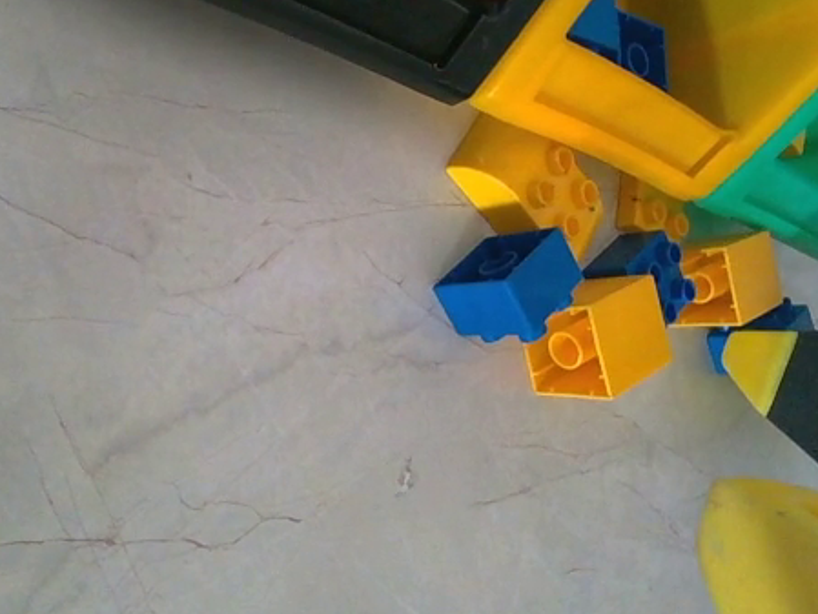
1. in the photo, which way should the gripper shift sideways to get out of the way of the blue brick near (516,281)? Return JSON.
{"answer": "left"}
2. Do the jaws appear to the left of the stray orange brick near (523,181)? Return JSON.
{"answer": true}
3. I need the image direction: is the blue brick near (516,281) up or down from the stray orange brick near (523,181) in this shot? Return JSON.
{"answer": "down"}
